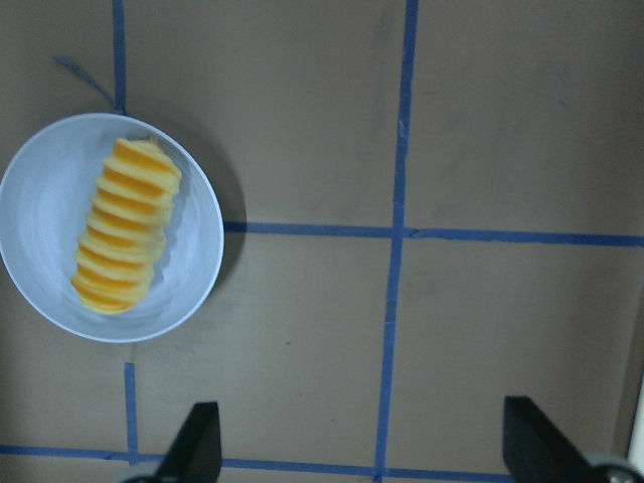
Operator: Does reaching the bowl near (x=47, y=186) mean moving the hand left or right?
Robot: left
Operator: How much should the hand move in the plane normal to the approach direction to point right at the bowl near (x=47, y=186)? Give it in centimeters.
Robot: 25.9 to the left, then 7.8 up
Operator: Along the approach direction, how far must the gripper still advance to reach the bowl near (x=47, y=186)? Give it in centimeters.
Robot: 26.5
